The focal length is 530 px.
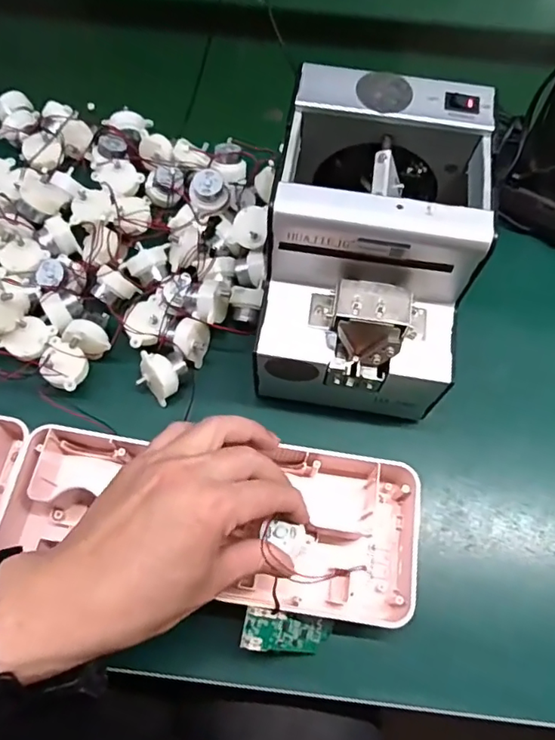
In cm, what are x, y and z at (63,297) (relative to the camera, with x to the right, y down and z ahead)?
(-16.3, -5.5, 40.7)

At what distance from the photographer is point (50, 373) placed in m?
0.377

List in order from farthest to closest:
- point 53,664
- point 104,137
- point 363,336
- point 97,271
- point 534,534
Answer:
point 104,137 → point 97,271 → point 534,534 → point 363,336 → point 53,664

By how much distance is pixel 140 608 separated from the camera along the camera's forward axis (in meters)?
0.244

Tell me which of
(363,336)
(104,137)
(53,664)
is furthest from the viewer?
(104,137)

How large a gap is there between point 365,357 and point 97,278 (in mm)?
218

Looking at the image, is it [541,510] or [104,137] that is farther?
[104,137]

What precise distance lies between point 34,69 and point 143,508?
974mm

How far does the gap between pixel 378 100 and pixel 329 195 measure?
0.078m

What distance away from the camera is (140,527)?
253 millimetres

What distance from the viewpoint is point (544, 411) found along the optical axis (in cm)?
39.4

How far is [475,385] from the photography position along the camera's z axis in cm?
39.8

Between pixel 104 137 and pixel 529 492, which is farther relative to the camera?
pixel 104 137

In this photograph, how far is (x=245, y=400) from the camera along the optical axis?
41.2 cm

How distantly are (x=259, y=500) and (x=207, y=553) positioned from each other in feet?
0.123

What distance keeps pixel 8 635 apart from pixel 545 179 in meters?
0.486

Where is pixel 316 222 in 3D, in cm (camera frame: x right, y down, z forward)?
(2.2, -8.3, 29.9)

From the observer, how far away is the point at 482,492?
14.87 inches

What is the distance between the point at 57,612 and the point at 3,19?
1.000 m

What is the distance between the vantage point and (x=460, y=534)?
370 mm

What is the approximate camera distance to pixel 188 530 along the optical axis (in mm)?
250

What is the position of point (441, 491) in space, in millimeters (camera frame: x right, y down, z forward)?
(117, 87, 380)

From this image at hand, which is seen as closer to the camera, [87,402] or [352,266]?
[352,266]
